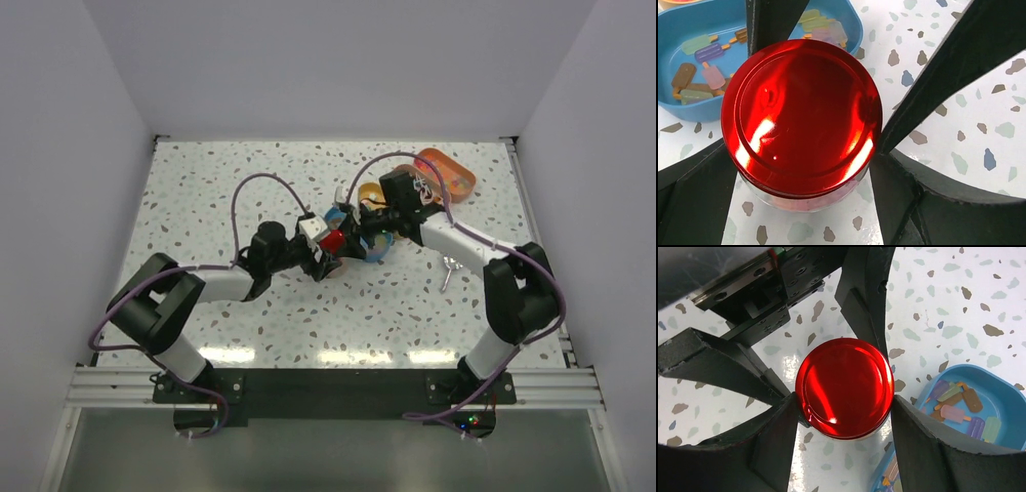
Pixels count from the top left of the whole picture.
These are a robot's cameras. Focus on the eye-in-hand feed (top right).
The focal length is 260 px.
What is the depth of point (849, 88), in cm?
10.4
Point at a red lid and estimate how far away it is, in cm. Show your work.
Location: (800, 119)
Edge pixels: (733, 161), (874, 84)
Apparent size = sqrt((874 - 733)^2 + (161 - 84)^2) = 161 px
Real size ≈ 6.2 cm
Distance = focal length * real size / apparent size = 260 * 6.2 / 161 = 10.0 cm
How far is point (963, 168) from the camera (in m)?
0.226
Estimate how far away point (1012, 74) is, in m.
0.269
